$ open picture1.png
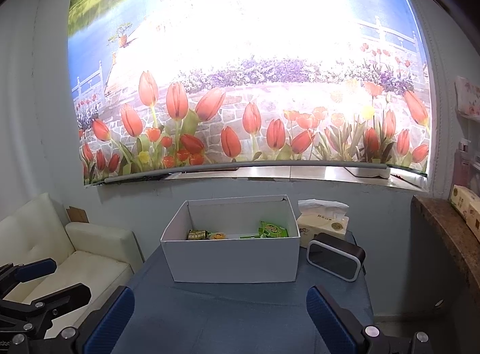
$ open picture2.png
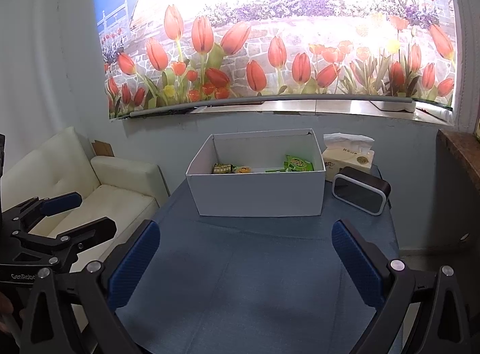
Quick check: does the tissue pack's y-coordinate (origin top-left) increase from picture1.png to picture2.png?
no
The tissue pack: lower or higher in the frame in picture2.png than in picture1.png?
higher
